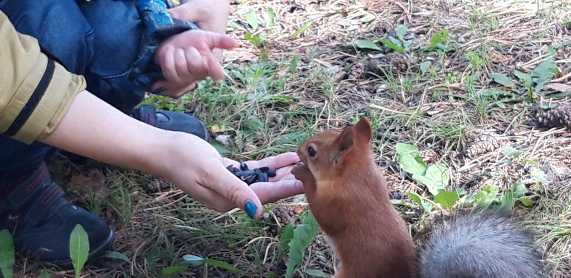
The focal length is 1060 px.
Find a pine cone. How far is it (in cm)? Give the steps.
Position in the image: (484, 143)
Endpoints: (467, 152), (498, 137)
Span in pixels = √((498 − 467)² + (152 − 137)²) = 34 px
Actual span ≈ 4.4 cm
Depth = focal length × actual span ÷ span in pixels = 1060 × 4.4 ÷ 34 = 137.2 cm
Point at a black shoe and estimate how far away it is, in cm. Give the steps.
Position in the image: (171, 120)
Endpoints: (133, 111), (208, 132)
Span in pixels = √((208 − 133)² + (132 − 111)²) = 78 px
Actual span ≈ 9.6 cm
Depth = focal length × actual span ÷ span in pixels = 1060 × 9.6 ÷ 78 = 130.5 cm
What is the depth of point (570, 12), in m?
1.625
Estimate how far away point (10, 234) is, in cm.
113.0
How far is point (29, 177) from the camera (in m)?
1.146
